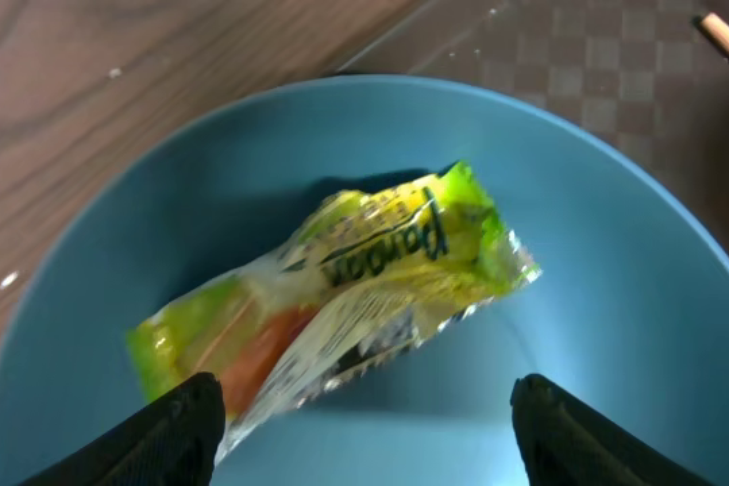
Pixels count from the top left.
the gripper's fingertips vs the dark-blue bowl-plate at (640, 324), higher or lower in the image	Lower
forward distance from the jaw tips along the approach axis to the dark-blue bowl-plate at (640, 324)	32 mm
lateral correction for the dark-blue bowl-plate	Right by 80 mm
